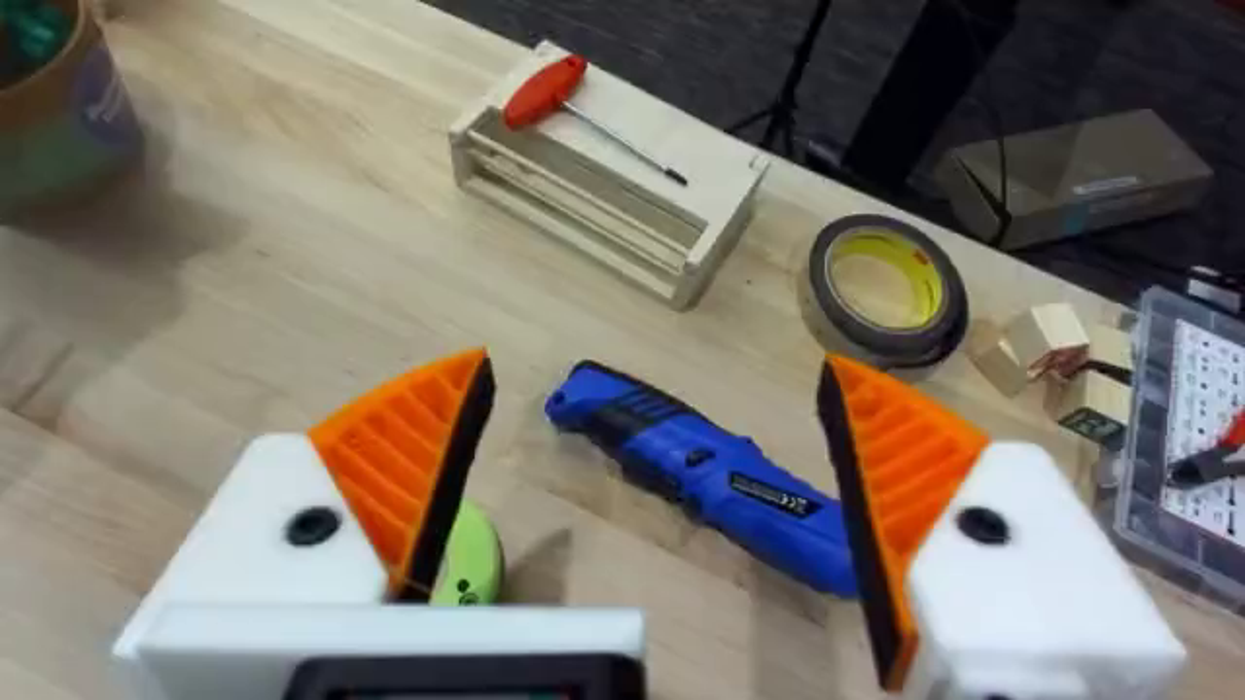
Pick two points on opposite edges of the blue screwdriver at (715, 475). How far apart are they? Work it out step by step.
True size ≈ 5.1 cm
Opposite edges: (691, 516), (739, 436)
Apparent size = √((739 − 691)² + (516 − 436)²) = 93 px
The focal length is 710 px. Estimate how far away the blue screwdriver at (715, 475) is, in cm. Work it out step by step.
Depth = focal length × true size / apparent size = 710 × 5.1 / 93 = 38.9 cm
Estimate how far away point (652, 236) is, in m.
0.453
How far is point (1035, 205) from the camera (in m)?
1.618
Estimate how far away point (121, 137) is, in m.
0.446
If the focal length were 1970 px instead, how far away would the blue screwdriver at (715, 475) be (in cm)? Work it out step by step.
Depth = focal length × true size / apparent size = 1970 × 5.1 / 93 = 108.0 cm
